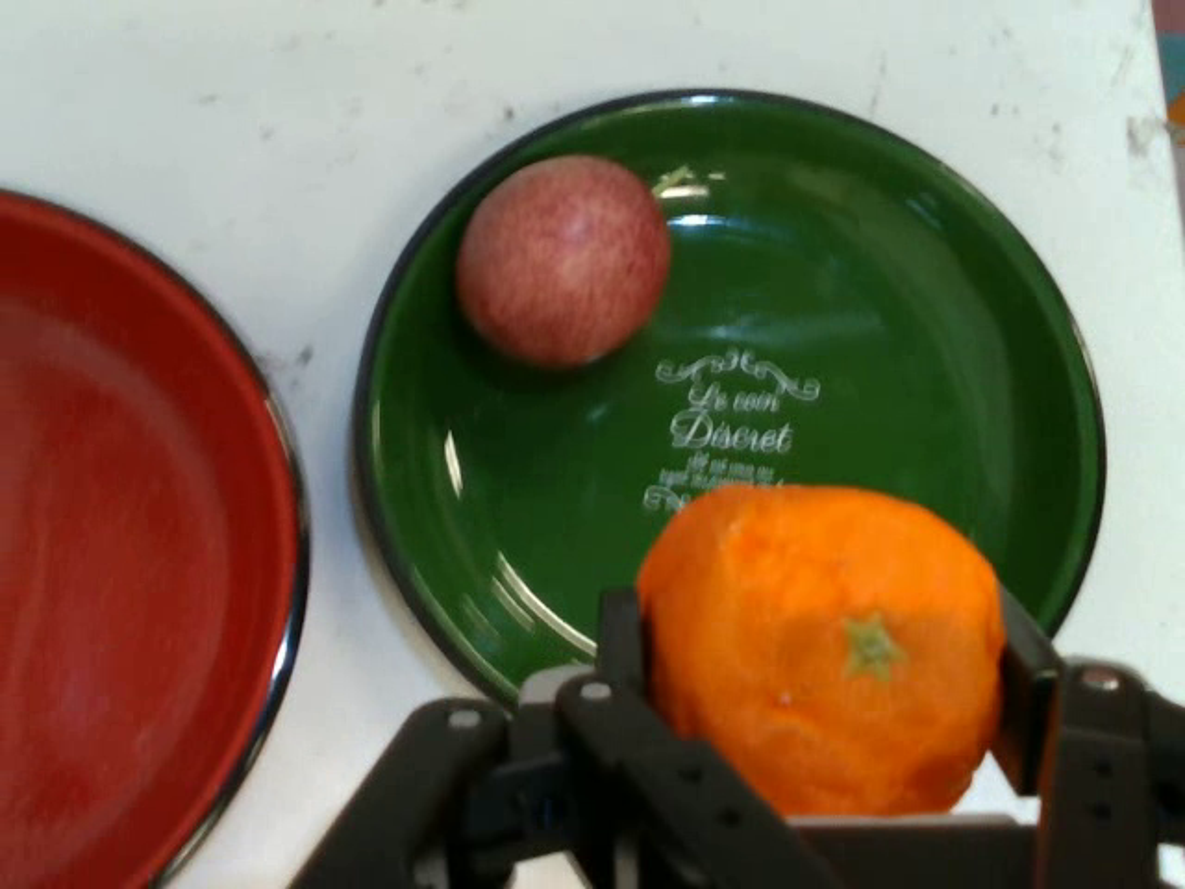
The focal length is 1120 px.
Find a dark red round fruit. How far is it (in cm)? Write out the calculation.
Location: (561, 258)
Edge pixels: (456, 262), (669, 262)
Span in pixels = 669 - 456 = 213 px
True span: about 6.4 cm
Depth = focal length * true span / span in pixels = 1120 * 6.4 / 213 = 33.7 cm
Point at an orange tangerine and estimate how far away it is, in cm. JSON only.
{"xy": [819, 647], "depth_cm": 14.9}
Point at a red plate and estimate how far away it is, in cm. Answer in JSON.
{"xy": [112, 554], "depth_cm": 34.0}
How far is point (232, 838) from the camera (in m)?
0.322
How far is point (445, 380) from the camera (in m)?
0.358
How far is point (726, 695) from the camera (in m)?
0.147
